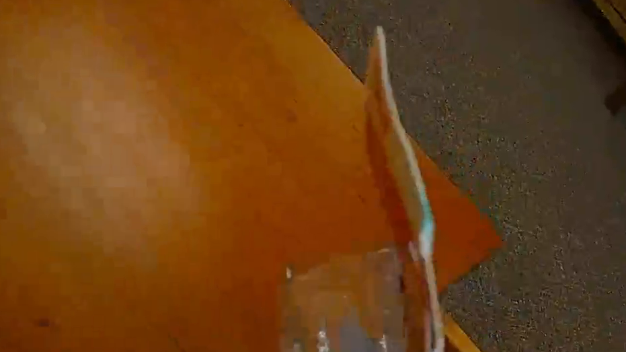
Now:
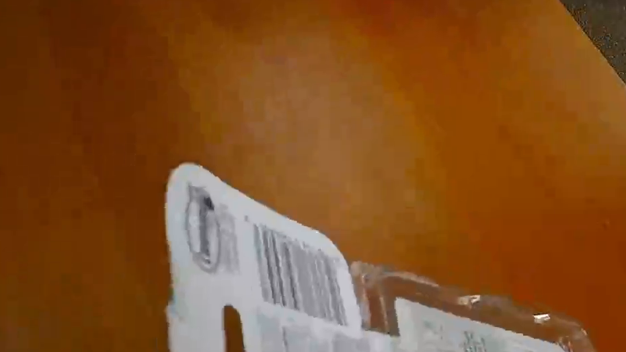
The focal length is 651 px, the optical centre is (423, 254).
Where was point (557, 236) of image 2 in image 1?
[183, 137]
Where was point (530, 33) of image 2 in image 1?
out of view
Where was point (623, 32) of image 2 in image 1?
out of view
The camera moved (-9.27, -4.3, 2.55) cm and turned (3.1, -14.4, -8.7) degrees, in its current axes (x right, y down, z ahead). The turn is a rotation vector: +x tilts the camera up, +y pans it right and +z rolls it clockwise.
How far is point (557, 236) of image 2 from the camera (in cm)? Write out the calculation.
Match in image 1: (183, 137)
Lens distortion: small
Without the rotation = (183, 137) rotated by (-3.1, 14.4, 8.7) degrees = (373, 158)
Parallax in x = 373 − 557 = -184 px
Pixels from centre = 373 − 423 = -50 px
Depth = (focal length × move right − pixels from centre × move ahead) / parallax = (651 × (-9.27) − (-50) × 2.55) / (-184) = (-6034.77 − (-127.5)) / (-184) = -5907.27 / (-184) = 32.1 cm
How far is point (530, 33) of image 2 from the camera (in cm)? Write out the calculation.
Match in image 1: out of view, so can't triangulate
Depth ≈ 41.1 cm
